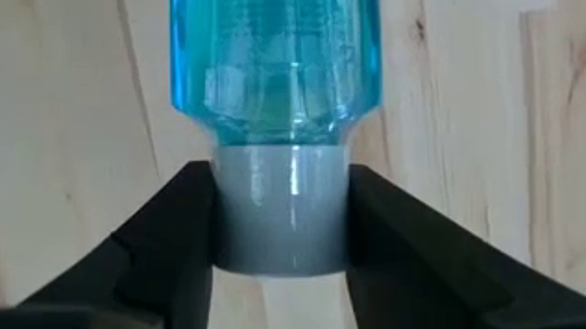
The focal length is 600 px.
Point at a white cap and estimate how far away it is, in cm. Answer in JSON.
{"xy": [280, 231], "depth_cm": 8.9}
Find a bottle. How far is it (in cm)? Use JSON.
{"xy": [276, 6], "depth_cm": 9.3}
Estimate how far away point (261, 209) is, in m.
0.089
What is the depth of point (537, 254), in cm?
34.4
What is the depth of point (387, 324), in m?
0.080
